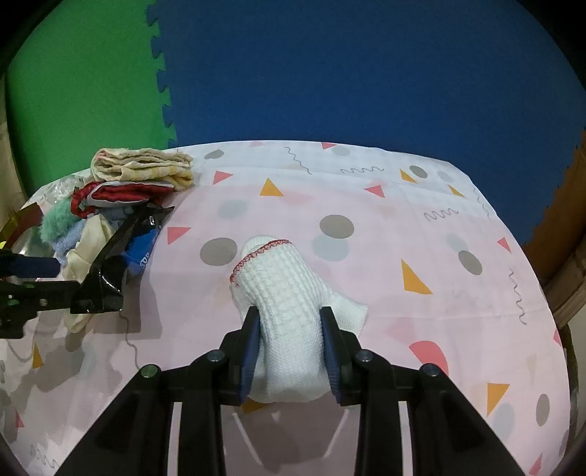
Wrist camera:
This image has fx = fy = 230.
Prompt: What depth does the camera see the surface at [355, 153] at? Use meters. Tell me briefly.
Response: Depth: 0.311 m.

Prompt: How far does the camera sit from the surface at [194, 342]? Use meters. Tell me briefly.
Response: Close to 0.124 m.

Prompt: What depth would a depth sensor at the camera report for the surface at [153, 232]? Use meters. Tell me briefly.
Response: Maybe 0.182 m.

Prompt: Depth check: is the surface at [349, 240] in front of the surface at [251, 208] from the camera's point of view? Write 1 for yes and 0 for no.
Response: 1

Prompt: Give me the depth of the surface at [208, 242]. Use meters. Tell me briefly.
Response: Depth: 0.185 m.

